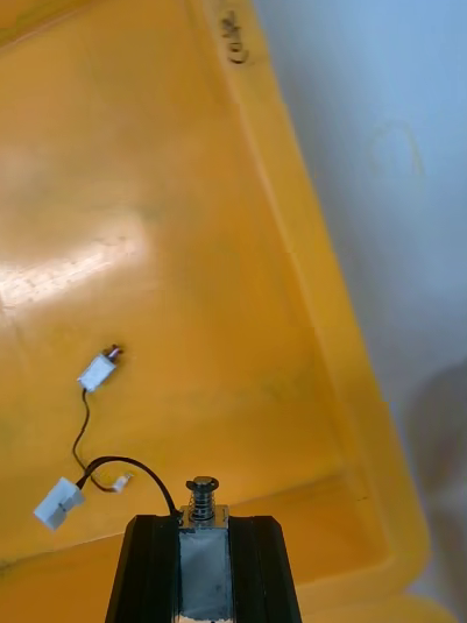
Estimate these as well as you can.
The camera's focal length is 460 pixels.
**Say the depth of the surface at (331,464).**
9.9 in

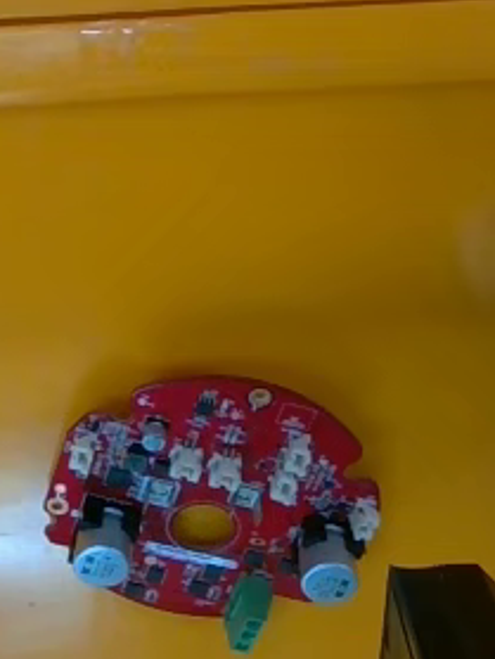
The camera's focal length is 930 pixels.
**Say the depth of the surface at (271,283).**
10.1 in

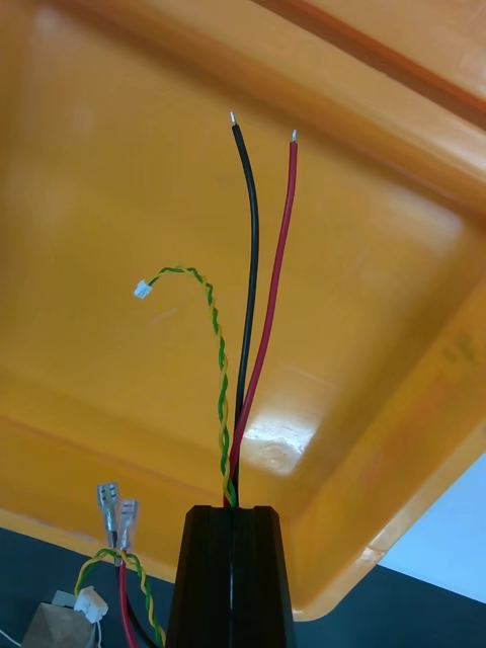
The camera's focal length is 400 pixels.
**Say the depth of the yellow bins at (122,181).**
8.6 in

